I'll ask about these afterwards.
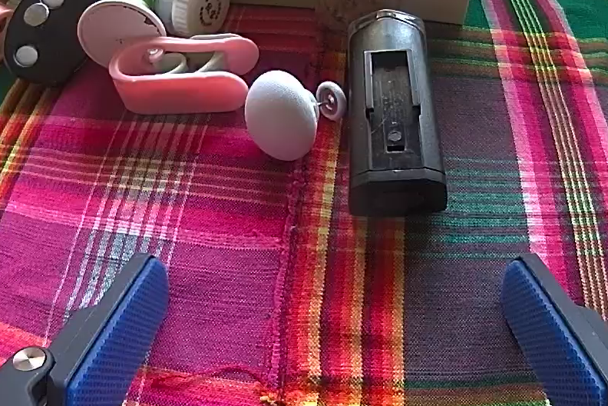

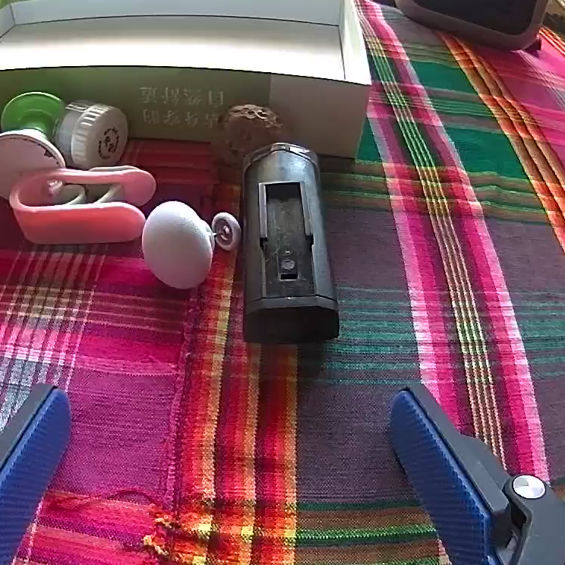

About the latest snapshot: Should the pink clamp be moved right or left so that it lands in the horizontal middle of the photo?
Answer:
Right
